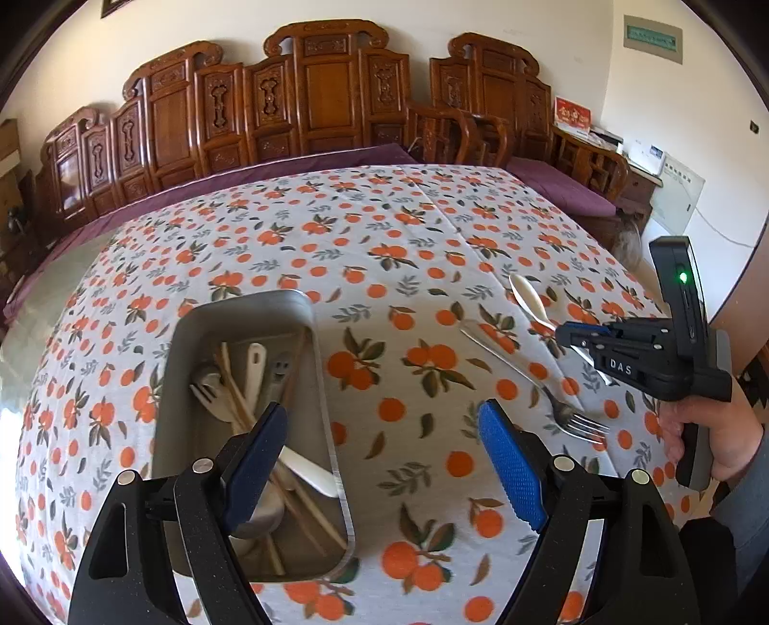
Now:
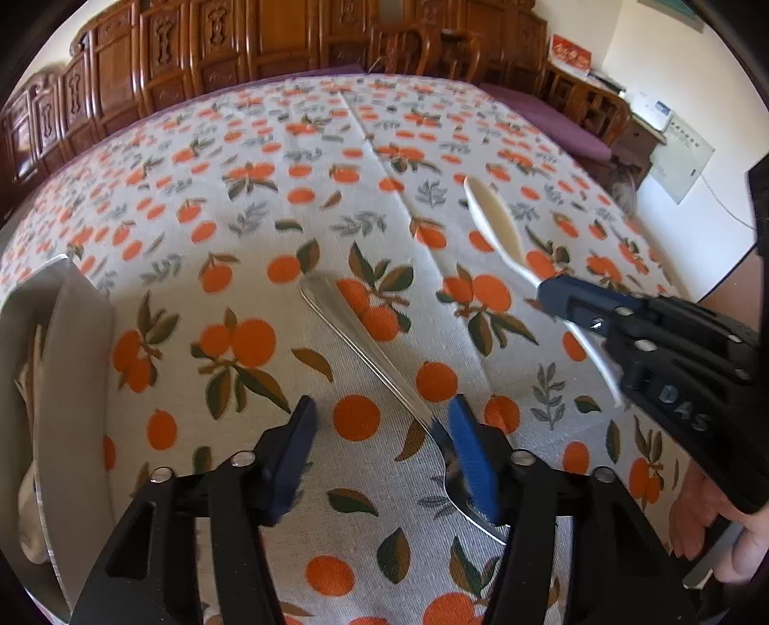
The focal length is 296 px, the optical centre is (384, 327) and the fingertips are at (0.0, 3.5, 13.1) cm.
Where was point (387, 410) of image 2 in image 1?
[520, 384]
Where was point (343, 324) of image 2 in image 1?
[489, 345]
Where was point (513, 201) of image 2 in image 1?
[553, 273]
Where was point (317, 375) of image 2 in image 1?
[483, 370]
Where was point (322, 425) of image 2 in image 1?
[493, 394]
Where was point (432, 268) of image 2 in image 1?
[523, 316]
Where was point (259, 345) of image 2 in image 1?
[447, 358]
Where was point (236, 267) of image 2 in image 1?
[414, 315]
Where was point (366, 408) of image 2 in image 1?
[510, 384]
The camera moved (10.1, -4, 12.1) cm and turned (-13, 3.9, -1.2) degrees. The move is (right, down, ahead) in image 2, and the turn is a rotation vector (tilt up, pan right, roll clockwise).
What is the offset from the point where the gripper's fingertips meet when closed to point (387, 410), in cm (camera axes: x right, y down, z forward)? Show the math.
Match in image 1: (520, 384)
Lens distortion: too large to triangulate
Estimated depth ≈ 12.9 cm
Right of the camera ≈ 0.2 cm
Down from the camera ≈ 3.8 cm
Offset = (right, down, depth) - fingertips = (0.2, 3.8, 12.9) - (0.0, 3.5, 13.1) = (0.2, 0.3, -0.2) cm
If I closed now, would that point be between the fingertips? yes
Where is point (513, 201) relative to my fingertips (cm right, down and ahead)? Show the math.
Match in image 1: (553, 273)
Lens distortion: too large to triangulate
Estimated depth ≈ 22.1 cm
Right of the camera ≈ 11.1 cm
Down from the camera ≈ -10.8 cm
Offset = (right, down, depth) - fingertips = (11.1, -10.8, 22.1) - (0.0, 3.5, 13.1) = (11.1, -14.3, 9.0) cm
If I closed now, would that point be between the fingertips? no
